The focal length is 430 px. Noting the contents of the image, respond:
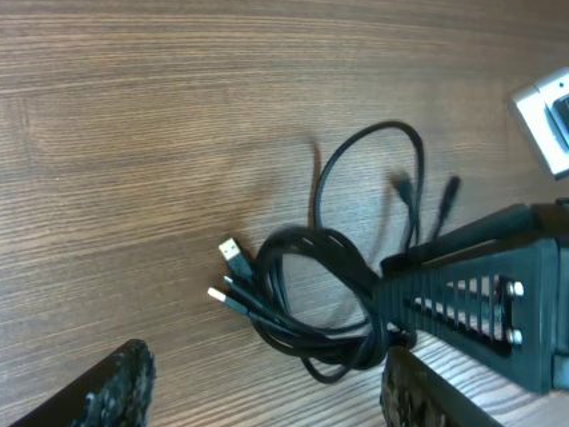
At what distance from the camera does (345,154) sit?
14.45 inches

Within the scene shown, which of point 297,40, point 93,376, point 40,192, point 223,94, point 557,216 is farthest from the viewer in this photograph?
point 297,40

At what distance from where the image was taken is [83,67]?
0.896 ft

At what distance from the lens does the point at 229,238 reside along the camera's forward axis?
320mm

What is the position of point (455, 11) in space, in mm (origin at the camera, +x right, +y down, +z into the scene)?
(167, -198, 424)

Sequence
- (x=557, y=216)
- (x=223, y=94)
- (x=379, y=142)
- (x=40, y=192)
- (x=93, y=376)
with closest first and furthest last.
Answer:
(x=93, y=376) < (x=557, y=216) < (x=40, y=192) < (x=223, y=94) < (x=379, y=142)

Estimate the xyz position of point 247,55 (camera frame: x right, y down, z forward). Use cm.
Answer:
(-2.8, -11.9, 32.5)

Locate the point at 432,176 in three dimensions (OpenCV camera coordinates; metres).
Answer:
(0.139, -0.035, 0.412)

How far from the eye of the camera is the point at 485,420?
0.064 metres

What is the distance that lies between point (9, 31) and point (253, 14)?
16.6 centimetres

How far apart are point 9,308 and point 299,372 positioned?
0.213 metres

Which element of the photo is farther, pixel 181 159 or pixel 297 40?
pixel 297 40

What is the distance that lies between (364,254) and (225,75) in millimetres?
187

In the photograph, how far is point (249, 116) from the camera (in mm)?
327

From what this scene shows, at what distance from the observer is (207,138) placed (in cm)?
31.1

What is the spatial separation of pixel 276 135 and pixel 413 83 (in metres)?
0.152

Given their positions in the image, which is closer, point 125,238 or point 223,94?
point 125,238

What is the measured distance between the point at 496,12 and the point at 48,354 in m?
0.508

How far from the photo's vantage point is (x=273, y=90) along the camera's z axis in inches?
13.21

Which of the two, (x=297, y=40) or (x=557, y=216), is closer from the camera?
(x=557, y=216)

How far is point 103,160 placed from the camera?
279 millimetres

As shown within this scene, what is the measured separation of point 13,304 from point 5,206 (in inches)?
2.37

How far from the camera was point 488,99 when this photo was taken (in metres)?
0.447
